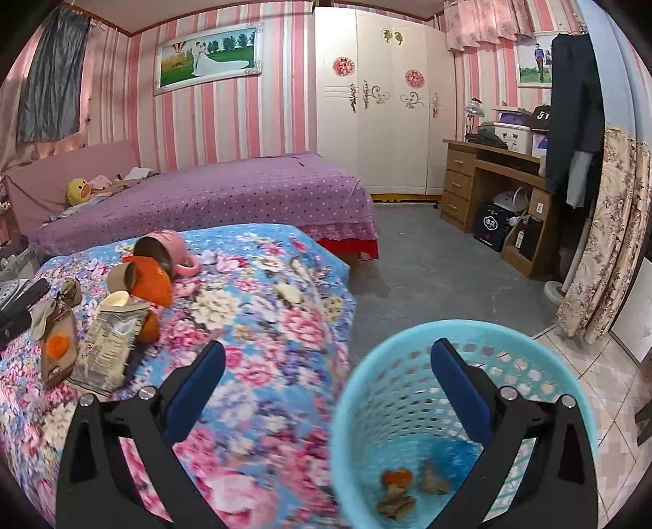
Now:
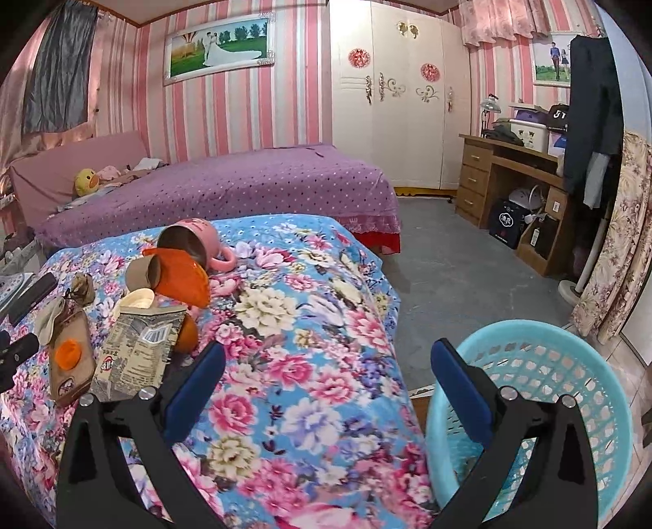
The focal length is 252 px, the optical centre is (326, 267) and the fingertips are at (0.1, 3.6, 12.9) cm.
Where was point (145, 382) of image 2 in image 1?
[113, 364]
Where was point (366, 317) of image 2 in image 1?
[300, 315]
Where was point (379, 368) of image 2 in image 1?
[301, 360]
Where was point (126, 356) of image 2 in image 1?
[101, 344]
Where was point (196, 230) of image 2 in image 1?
[163, 241]
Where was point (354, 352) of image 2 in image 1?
[280, 345]
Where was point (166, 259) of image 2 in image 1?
[141, 265]
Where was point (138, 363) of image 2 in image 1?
[110, 349]
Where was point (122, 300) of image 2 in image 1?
[103, 301]
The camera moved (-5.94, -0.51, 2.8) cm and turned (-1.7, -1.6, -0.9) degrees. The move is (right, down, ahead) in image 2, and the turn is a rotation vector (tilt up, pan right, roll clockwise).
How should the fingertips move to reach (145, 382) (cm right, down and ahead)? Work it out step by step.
Same point in image 1: (113, 364)
Lens distortion: too large to triangulate
Depth by eye: about 14.3 cm
Right of the camera: about -14.2 cm
Down from the camera: about 9.0 cm
Offset = (right, down, depth) - fingertips = (-14.2, 9.0, 14.3) - (0.1, 3.6, 12.9) = (-14.3, 5.4, 1.4) cm
Between the fingers? no
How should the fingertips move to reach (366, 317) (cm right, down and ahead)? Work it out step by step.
Same point in image 1: (300, 315)
Lens distortion: small
Corrected for the turn = (300, 315) rotated by (1.7, 1.6, 0.9) degrees = (307, 307)
Parallax in x = 307 - 366 = -59 px
Pixels from centre = 307 - 326 = -19 px
Depth = (focal length * move right - pixels from centre * move ahead) / parallax = (252 * (-5.94) - (-19) * 2.8) / (-59) = (-1496.88 - (-53.2)) / (-59) = -1443.68 / (-59) = 24.5 cm
Right of the camera = (x - centre x) * depth / focal length = (366 - 326) * 24.5 / 252 = 3.9 cm
Down from the camera = (y - centre y) * depth / focal length = (317 - 267) * 24.5 / 252 = 4.9 cm
Offset = (right, down, depth) - fingertips = (3.9, 4.9, 24.5) - (0.1, 3.6, 12.9) = (3.8, 1.3, 11.6) cm
Between the fingers? no
